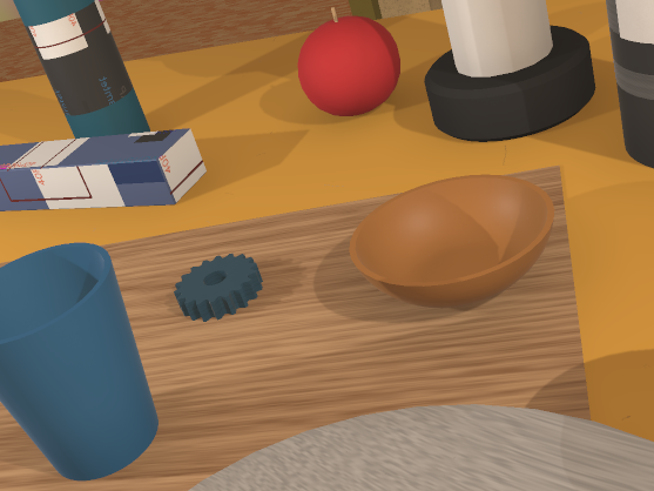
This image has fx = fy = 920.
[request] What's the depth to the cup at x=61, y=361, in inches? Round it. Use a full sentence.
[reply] Along the camera's viewing axis, the cup at x=61, y=361 is 14 inches out.
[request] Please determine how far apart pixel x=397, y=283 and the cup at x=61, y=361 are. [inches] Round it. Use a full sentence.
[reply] Measured point to point, pixel x=397, y=283 and the cup at x=61, y=361 are 6 inches apart.
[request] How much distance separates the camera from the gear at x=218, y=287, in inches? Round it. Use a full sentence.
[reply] The depth of the gear at x=218, y=287 is 19 inches.
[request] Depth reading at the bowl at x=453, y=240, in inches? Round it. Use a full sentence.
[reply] The distance from the camera to the bowl at x=453, y=240 is 19 inches.
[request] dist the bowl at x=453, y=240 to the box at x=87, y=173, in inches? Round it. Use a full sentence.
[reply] Measured point to point, the bowl at x=453, y=240 and the box at x=87, y=173 are 11 inches apart.
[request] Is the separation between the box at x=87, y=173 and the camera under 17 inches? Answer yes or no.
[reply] no
